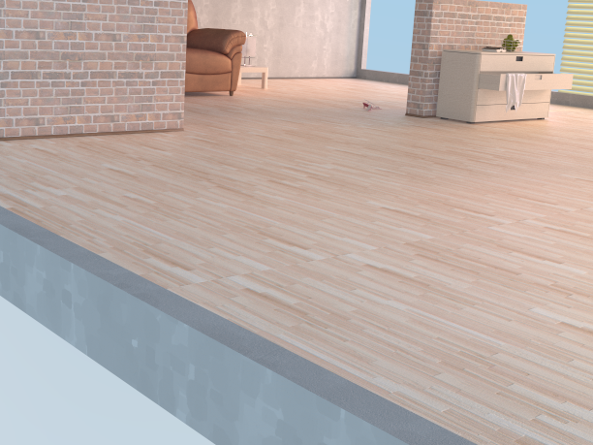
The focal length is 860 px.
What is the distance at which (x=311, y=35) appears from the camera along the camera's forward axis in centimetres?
1141

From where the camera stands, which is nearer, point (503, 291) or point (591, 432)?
point (591, 432)

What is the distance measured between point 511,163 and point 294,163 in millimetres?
1441

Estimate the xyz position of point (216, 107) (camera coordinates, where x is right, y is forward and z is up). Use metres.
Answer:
(-0.71, 7.52, 1.02)

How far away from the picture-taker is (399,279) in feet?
9.39

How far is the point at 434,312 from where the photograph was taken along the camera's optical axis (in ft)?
8.41

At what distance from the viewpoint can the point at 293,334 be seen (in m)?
2.31

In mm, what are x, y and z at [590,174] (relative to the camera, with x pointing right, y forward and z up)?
(1748, 5166, 285)

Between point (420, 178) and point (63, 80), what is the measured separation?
229 centimetres

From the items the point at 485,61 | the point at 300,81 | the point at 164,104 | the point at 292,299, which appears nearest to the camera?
the point at 292,299

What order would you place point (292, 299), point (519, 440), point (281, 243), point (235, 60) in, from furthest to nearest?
point (235, 60)
point (281, 243)
point (292, 299)
point (519, 440)

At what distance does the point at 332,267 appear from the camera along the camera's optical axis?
2.95 m

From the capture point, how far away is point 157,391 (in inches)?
81.6

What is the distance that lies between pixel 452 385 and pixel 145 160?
301 centimetres

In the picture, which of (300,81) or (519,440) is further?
(300,81)

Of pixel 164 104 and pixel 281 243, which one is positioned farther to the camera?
pixel 164 104

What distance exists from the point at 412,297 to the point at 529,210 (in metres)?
1.57

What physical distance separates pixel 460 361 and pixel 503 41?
6.19 m

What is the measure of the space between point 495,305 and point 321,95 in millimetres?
6752

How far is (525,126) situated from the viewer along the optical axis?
746 centimetres

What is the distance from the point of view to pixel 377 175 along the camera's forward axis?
4.70m

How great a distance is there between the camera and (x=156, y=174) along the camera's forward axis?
4.37 metres

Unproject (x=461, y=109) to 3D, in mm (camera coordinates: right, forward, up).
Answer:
(1427, 7438, 982)
